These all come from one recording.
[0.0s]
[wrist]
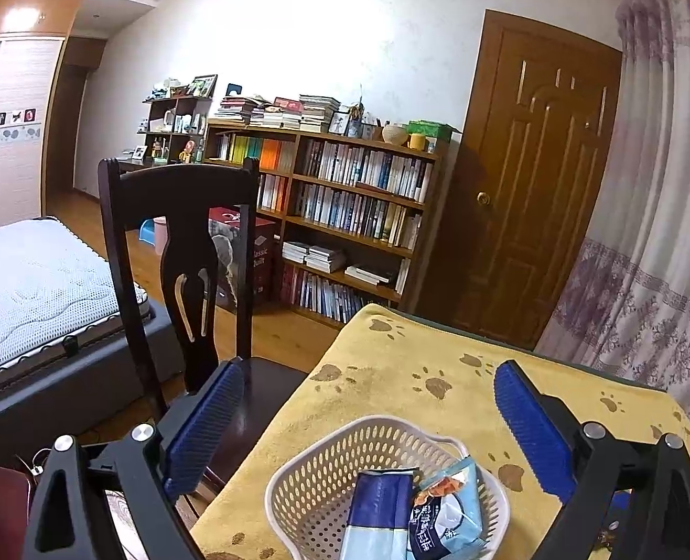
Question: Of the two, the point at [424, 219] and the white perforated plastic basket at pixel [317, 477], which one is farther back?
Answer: It's the point at [424, 219].

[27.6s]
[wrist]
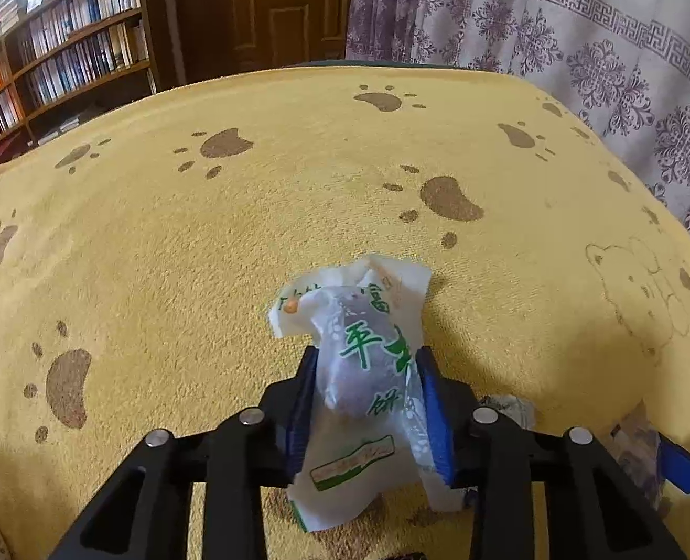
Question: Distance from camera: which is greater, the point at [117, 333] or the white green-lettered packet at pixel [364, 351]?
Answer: the point at [117, 333]

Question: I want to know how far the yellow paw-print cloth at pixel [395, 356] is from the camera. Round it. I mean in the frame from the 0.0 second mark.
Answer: Somewhere near 48 centimeters.

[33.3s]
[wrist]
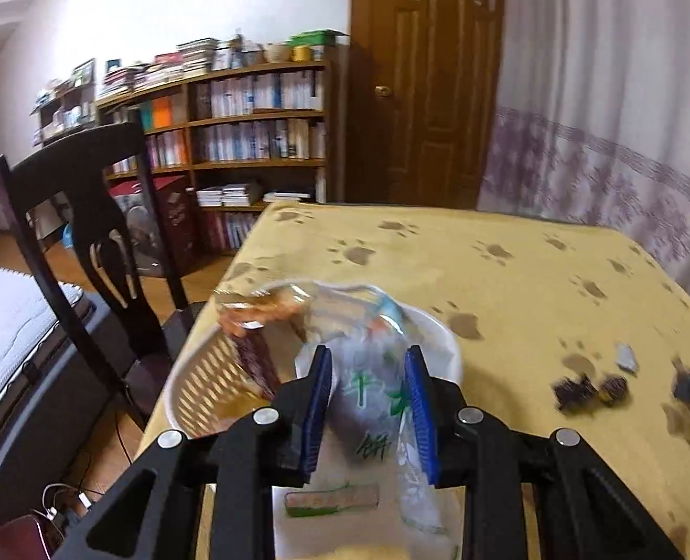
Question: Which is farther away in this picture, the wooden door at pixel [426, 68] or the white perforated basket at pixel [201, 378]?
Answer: The wooden door is further away.

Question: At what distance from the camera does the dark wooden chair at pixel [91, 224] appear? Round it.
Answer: It's about 51 centimeters away.

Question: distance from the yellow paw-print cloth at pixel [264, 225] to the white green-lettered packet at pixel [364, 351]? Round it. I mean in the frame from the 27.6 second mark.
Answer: Roughly 10 centimeters in a straight line.

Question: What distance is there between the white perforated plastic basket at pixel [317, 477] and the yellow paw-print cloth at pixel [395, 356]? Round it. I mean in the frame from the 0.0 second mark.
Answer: They're about 27 centimeters apart.

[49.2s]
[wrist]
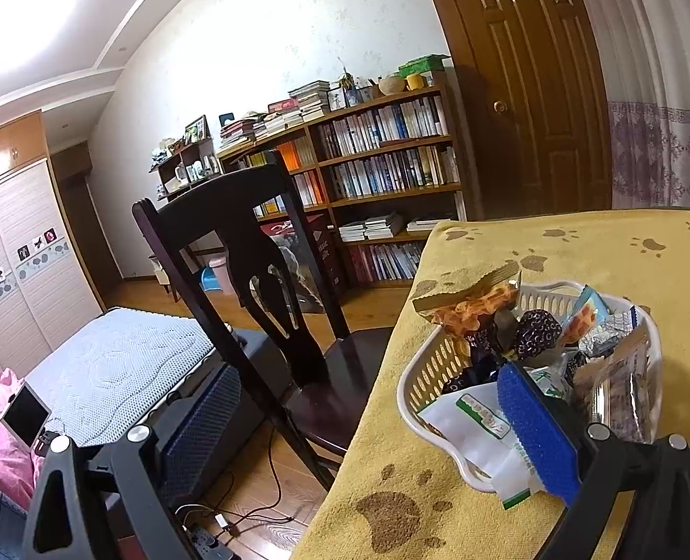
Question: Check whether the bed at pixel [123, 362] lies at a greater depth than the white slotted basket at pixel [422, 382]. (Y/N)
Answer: Y.

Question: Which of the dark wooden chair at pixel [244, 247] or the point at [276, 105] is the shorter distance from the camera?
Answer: The nearer one is the dark wooden chair at pixel [244, 247].

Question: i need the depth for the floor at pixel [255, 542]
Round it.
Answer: About 75 centimeters.

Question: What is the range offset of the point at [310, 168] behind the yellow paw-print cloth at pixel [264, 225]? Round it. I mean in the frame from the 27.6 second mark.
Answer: The point at [310, 168] is 3 centimeters farther back.

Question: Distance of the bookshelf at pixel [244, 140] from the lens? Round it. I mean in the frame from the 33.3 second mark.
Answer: Around 160 centimeters.

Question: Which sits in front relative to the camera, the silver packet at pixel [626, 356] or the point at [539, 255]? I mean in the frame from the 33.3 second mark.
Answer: The silver packet at pixel [626, 356] is closer to the camera.

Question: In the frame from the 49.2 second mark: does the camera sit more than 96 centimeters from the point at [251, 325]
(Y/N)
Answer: Y.

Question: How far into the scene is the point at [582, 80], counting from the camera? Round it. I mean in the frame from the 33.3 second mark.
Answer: It's 75 centimeters away.

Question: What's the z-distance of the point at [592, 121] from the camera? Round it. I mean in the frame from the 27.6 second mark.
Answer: I'd estimate 40 centimeters.

